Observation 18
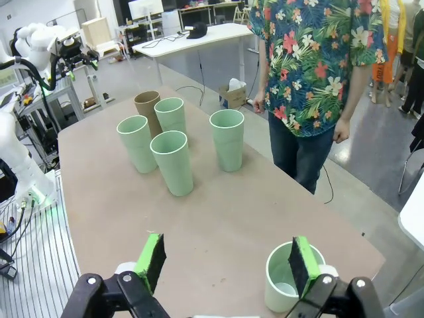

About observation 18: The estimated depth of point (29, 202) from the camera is 0.793 meters.
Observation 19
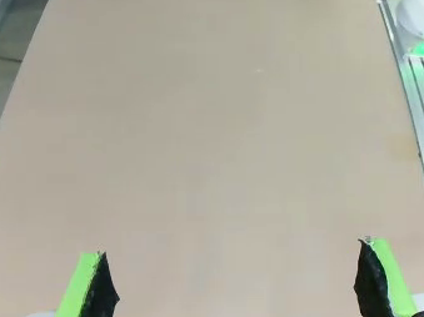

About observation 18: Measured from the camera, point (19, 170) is 0.735 meters away.
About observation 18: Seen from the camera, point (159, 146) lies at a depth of 0.581 meters.
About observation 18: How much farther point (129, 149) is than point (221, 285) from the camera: 0.200 meters.
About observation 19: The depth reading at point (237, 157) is 0.591 meters.
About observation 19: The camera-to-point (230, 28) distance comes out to 0.722 meters.
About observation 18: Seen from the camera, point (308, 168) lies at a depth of 0.996 meters.
